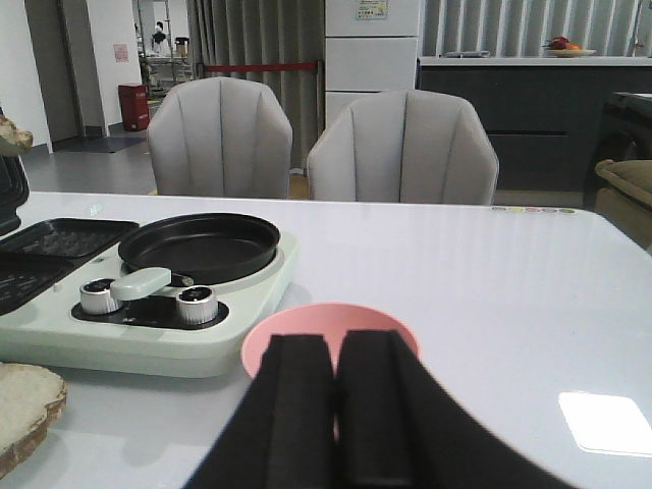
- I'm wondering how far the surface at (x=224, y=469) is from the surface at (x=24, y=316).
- I'd say 42.2 centimeters.
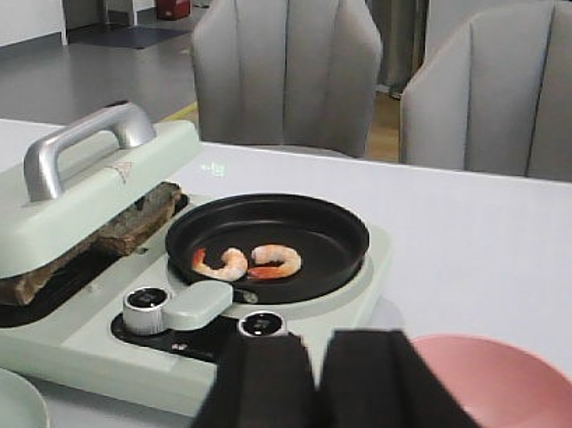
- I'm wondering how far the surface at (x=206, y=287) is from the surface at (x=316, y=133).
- I'd say 144.4 centimeters.
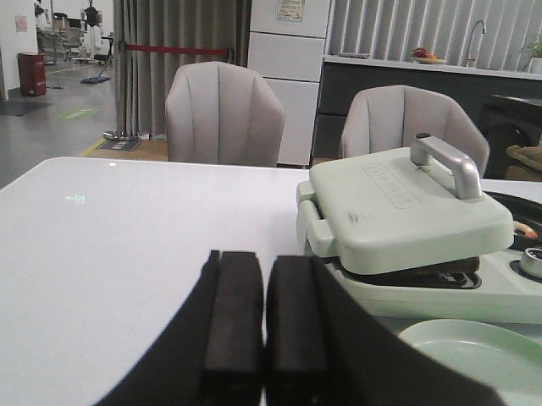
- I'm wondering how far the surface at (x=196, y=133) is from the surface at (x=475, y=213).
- I'd say 140.8 centimeters.
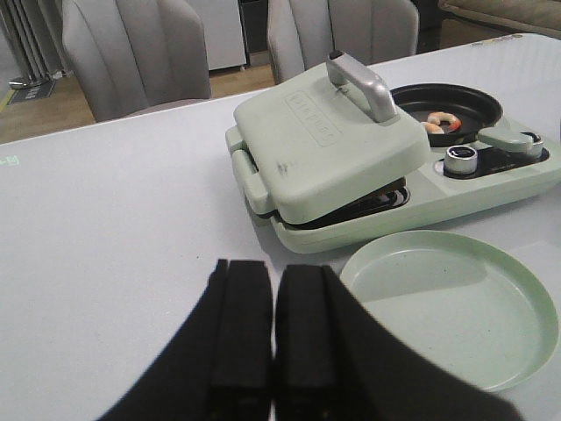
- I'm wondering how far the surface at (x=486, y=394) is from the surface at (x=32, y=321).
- I'd say 48.2 centimeters.
